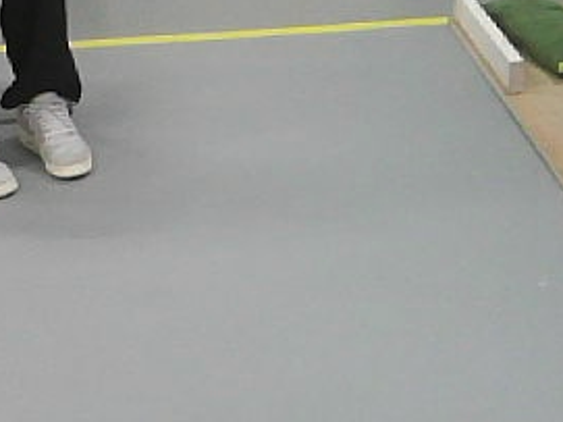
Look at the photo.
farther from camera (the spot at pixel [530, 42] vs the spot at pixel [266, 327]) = spot at pixel [530, 42]
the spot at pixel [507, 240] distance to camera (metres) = 1.87
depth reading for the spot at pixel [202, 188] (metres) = 2.09
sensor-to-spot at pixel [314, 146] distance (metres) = 2.24
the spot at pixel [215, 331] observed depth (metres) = 1.66
